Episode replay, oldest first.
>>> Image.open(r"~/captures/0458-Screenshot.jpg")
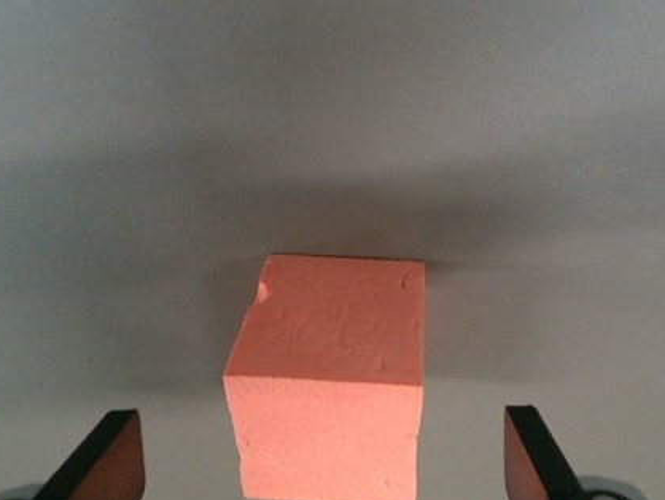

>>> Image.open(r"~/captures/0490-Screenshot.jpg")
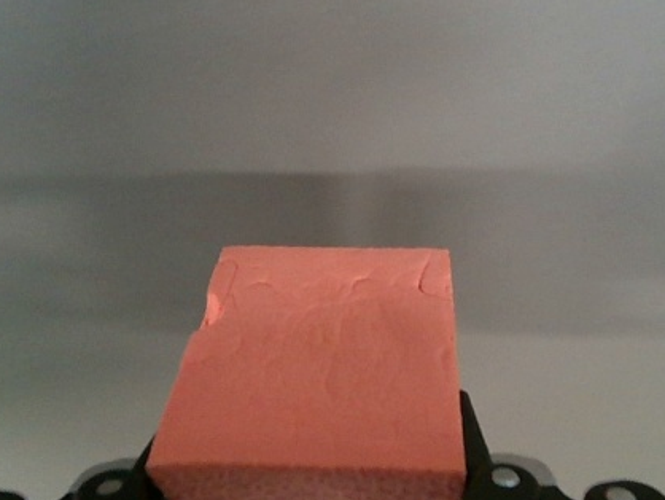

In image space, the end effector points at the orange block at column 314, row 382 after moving up.
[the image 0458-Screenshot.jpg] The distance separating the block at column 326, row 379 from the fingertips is 25 mm.
